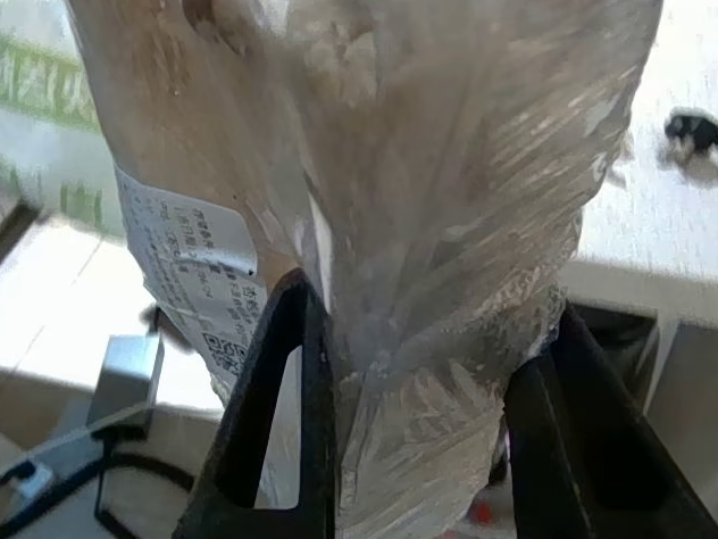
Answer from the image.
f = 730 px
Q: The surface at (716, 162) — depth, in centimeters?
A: Approximately 51.8 cm.
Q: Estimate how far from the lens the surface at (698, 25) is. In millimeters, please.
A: Approximately 647 mm.
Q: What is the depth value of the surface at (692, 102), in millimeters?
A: Approximately 565 mm.
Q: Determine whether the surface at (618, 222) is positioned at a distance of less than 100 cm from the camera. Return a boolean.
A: True
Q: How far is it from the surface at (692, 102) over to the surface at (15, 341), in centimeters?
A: Approximately 127.4 cm.
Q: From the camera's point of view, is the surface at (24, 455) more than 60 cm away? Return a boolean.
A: True
